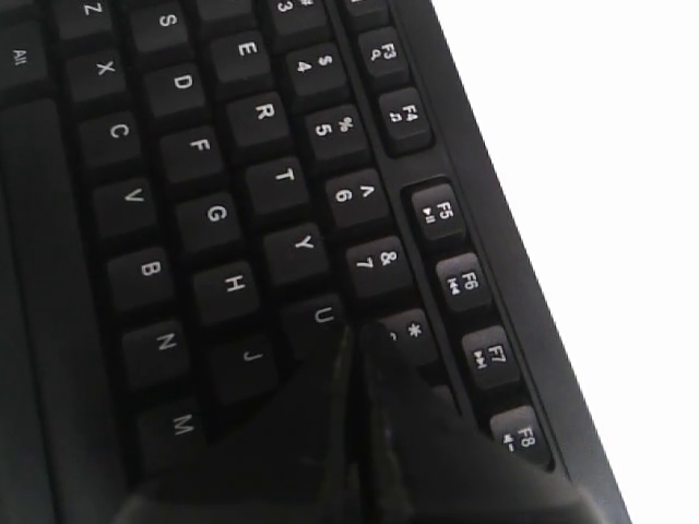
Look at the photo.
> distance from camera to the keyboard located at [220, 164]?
around 14.2 centimetres
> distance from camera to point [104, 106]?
around 14.6 centimetres
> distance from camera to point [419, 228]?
around 13.9 centimetres
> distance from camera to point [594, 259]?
around 15.7 centimetres
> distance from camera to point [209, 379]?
around 13.0 centimetres
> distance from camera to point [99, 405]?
around 12.8 centimetres
